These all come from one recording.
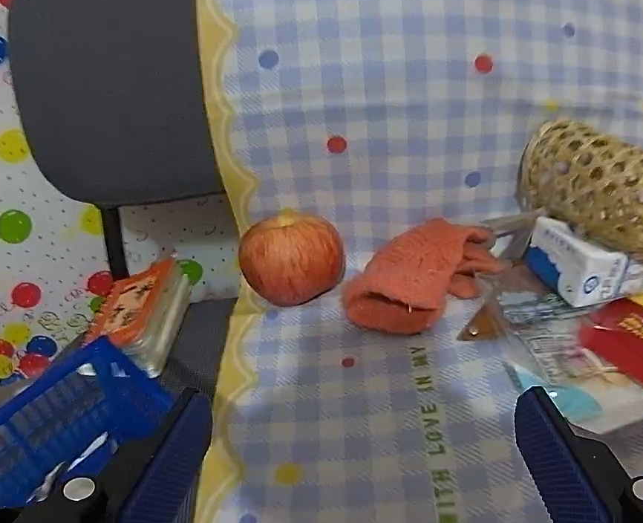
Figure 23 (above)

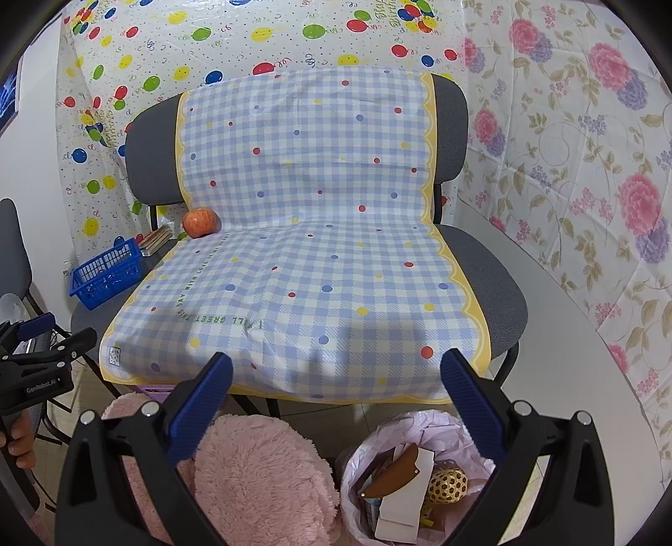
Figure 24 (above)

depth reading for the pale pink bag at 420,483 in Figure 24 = 35.7 cm.
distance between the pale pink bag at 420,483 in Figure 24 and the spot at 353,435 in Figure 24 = 28.6 cm.
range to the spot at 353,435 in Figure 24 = 61.8 cm.
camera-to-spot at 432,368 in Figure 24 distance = 27.7 cm.
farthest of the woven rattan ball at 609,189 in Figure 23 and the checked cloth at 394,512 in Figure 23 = The woven rattan ball.
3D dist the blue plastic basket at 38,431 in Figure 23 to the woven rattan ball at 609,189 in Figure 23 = 40.1 cm.
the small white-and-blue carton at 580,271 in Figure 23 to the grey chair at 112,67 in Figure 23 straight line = 37.7 cm.
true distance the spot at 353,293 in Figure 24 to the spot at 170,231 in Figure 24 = 49.6 cm.
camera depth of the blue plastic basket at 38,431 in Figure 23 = 22.9 cm.
